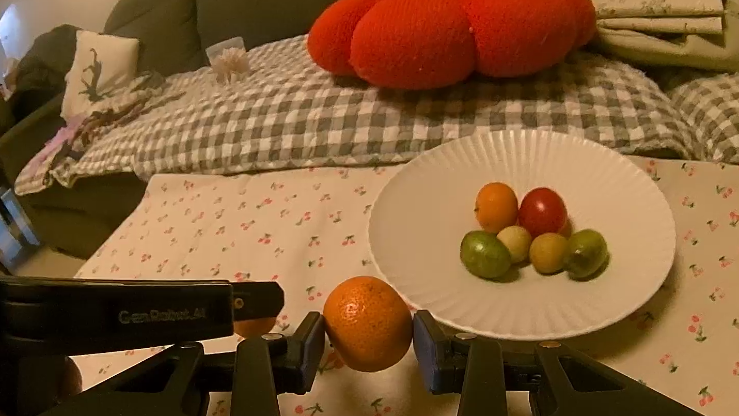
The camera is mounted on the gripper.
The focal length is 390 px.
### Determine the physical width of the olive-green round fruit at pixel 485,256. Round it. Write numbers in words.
Three centimetres.

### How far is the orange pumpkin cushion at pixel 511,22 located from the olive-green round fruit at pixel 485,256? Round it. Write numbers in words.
Twenty-three centimetres.

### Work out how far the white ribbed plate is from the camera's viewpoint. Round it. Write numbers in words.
Twenty-nine centimetres.

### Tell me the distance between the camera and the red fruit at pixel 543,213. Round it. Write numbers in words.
Twenty-four centimetres.

